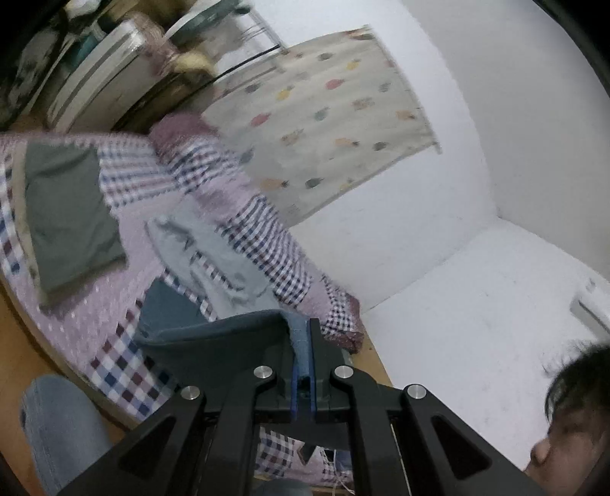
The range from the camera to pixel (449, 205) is 1.79 m.
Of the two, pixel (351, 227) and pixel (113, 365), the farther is pixel (351, 227).
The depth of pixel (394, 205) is 1.75 m.
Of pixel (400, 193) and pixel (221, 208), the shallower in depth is pixel (221, 208).
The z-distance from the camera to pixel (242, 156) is 1.49 m.
